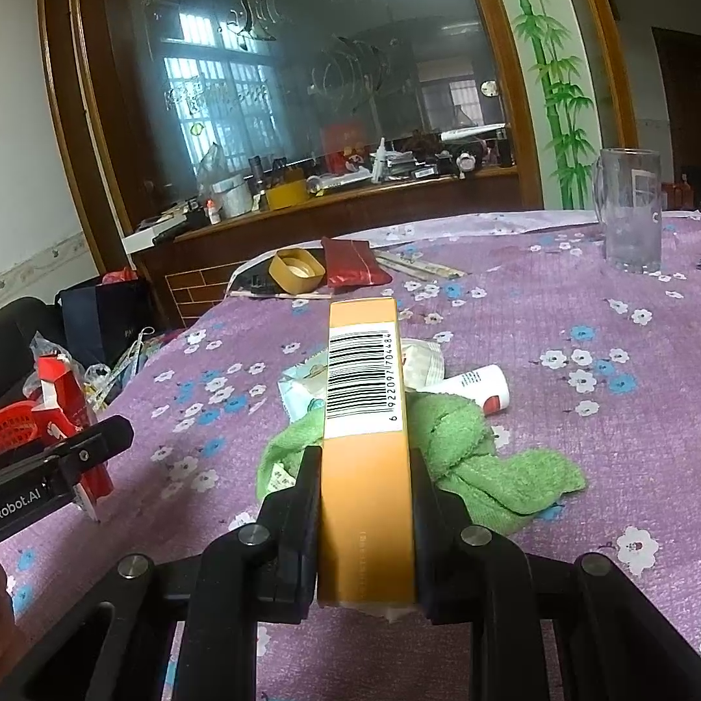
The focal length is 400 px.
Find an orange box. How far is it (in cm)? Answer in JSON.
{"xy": [366, 478], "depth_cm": 9.8}
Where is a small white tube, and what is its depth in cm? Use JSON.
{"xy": [477, 386], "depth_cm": 24.0}
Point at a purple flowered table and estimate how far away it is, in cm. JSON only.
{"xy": [659, 426], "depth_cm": 20.1}
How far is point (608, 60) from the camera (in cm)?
55.0
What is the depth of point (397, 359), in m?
0.122
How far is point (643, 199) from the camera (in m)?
0.364
